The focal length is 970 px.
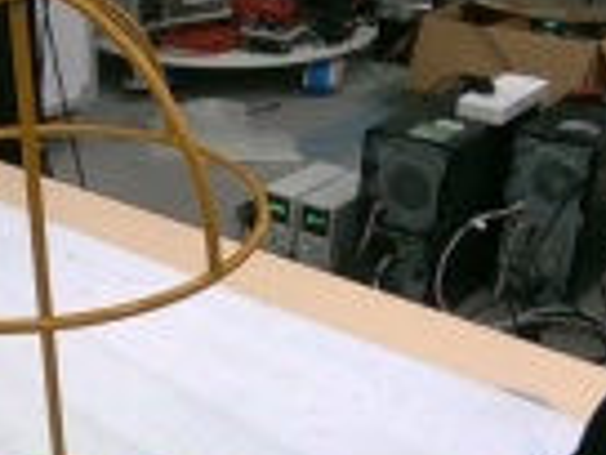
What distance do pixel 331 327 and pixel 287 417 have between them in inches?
5.02

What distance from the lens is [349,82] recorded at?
332.0 cm

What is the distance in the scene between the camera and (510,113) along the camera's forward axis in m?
1.897

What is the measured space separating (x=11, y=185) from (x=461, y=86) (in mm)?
1316

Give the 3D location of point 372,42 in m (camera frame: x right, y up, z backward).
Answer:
(0.215, 0.634, -3.501)

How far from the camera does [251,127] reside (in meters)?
2.895

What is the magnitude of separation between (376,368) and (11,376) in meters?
0.209

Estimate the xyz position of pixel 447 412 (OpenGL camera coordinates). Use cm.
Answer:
(7.3, -9.8, -53.7)

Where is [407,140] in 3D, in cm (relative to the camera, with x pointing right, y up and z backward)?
(17.2, 15.1, -179.6)

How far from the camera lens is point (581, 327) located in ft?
6.351

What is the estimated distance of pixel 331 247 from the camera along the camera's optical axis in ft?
6.619

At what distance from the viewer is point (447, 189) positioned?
181.5cm

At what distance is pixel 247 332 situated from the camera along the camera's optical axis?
59.8 cm

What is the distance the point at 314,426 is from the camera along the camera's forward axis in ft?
1.698

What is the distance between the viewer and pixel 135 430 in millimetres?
499
